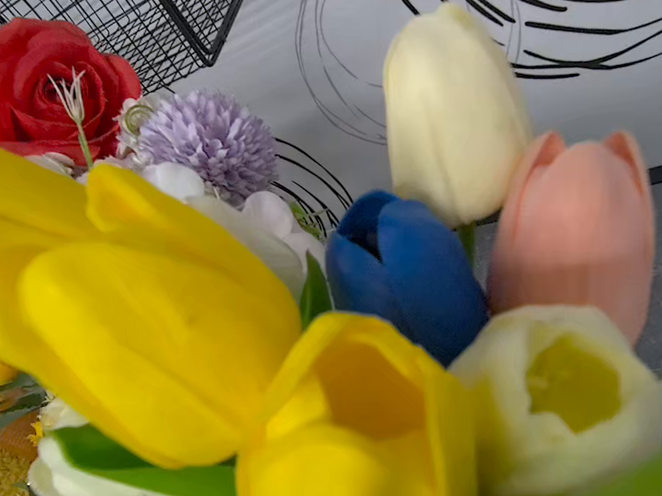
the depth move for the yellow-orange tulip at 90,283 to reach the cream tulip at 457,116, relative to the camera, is farther
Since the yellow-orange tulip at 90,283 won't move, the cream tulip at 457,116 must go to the left in the image to meet it.
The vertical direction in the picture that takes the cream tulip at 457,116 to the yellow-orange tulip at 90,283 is down.
